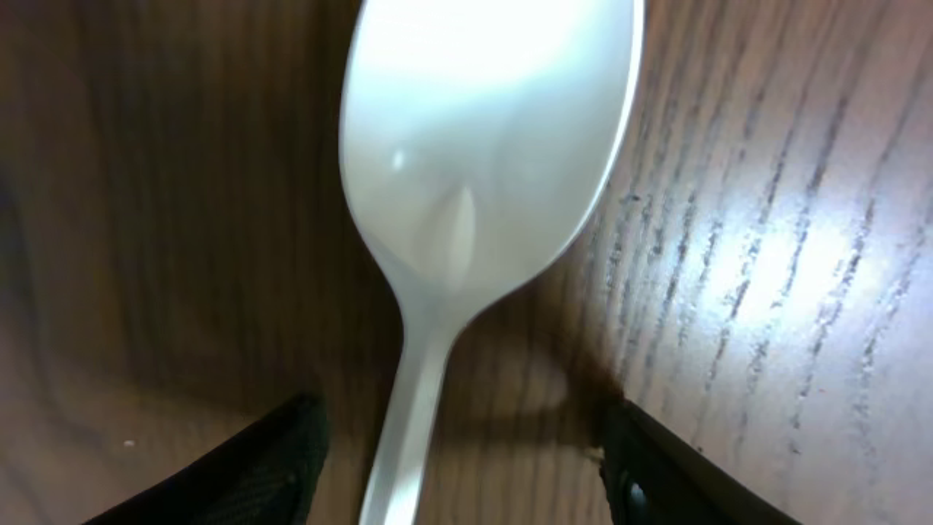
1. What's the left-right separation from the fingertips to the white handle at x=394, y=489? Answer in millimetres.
Left by 15 mm
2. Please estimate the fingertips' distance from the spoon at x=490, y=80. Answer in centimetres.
Approximately 6.6 cm
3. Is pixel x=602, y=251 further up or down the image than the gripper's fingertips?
Up
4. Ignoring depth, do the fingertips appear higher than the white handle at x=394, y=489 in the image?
Yes
